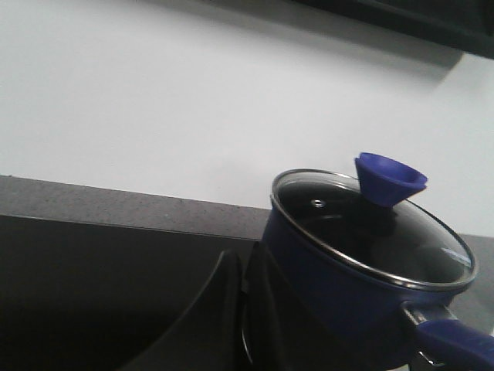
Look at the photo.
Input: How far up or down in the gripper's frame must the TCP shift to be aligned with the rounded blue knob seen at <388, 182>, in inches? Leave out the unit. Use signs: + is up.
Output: -1.3
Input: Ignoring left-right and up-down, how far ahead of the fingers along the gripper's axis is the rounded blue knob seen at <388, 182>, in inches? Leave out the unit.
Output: 6.2
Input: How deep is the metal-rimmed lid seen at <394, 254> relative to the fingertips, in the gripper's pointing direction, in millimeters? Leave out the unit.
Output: 128
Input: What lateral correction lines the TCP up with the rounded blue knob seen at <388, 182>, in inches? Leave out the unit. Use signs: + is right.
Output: 4.1
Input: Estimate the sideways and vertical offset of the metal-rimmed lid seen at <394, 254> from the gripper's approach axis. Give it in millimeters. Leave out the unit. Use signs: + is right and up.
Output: 103, -75
